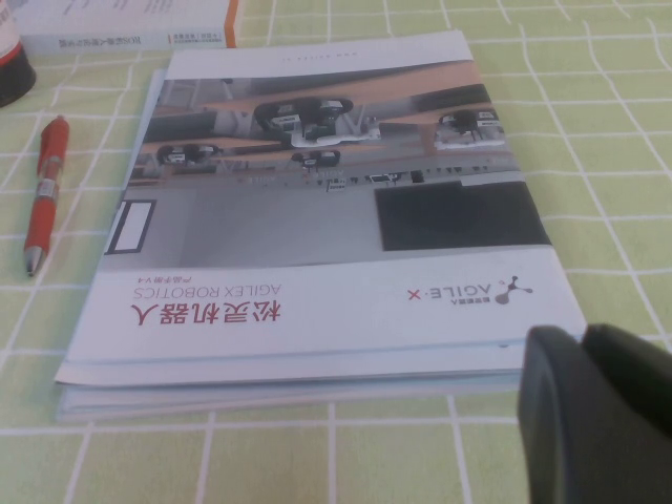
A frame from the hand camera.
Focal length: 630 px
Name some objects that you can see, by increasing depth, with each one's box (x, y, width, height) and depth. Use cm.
white book: [57, 32, 528, 387]; 32.3 cm
red pen: [24, 116, 45, 160]; 39.9 cm
white book: [9, 0, 234, 55]; 50.2 cm

